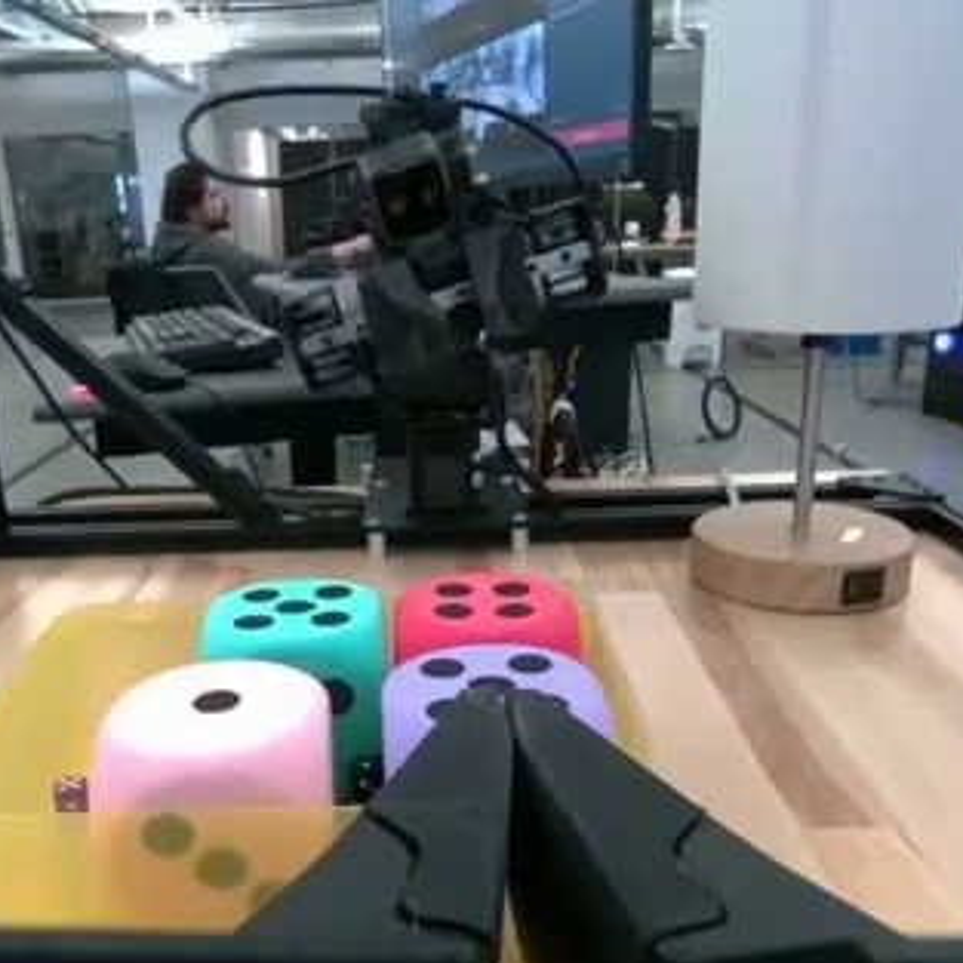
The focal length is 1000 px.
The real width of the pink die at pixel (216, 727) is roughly 7.7cm.
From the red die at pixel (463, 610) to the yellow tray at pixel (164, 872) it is 16.7cm.
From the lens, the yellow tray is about 32.7cm away.
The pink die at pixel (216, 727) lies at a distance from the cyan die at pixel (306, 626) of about 8.6cm.
